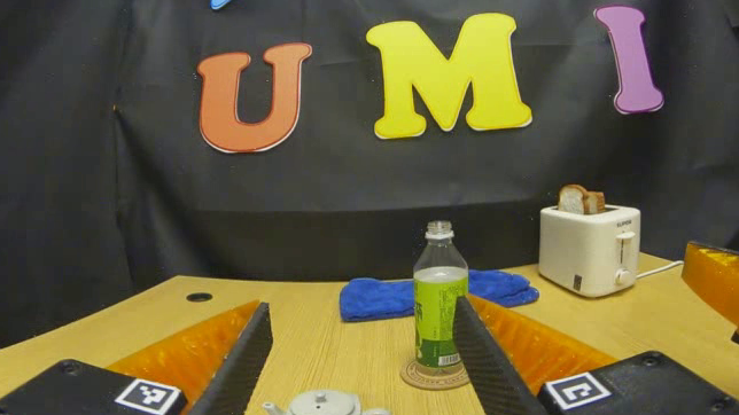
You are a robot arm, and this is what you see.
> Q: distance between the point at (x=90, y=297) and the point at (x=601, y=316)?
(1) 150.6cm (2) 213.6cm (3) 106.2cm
3
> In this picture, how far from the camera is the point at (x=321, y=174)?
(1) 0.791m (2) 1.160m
1
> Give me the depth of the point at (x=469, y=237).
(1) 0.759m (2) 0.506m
1
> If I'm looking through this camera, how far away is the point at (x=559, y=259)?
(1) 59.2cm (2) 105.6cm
1
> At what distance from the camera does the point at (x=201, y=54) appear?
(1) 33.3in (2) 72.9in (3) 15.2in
1
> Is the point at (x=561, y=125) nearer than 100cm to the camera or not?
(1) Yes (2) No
1
